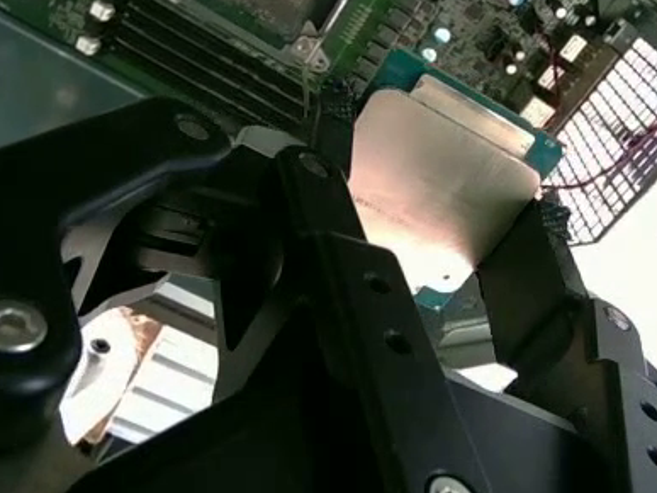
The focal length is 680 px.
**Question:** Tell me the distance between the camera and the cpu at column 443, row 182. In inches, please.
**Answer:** 5.7 inches

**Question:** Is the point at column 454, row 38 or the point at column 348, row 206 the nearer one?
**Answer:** the point at column 348, row 206

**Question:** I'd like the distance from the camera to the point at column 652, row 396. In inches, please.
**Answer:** 3.7 inches

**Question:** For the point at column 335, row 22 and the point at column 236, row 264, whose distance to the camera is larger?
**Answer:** the point at column 335, row 22

